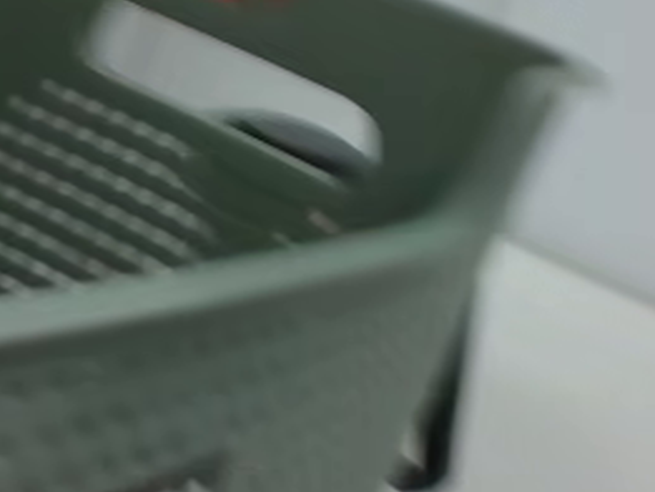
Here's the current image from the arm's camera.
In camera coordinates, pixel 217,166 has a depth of 48.6 cm.
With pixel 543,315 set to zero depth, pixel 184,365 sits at -59.0 cm.
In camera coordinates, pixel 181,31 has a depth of 71.0 cm.
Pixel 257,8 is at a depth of 47.3 cm.
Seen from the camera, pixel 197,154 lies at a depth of 48.9 cm.
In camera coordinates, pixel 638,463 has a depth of 70.1 cm.
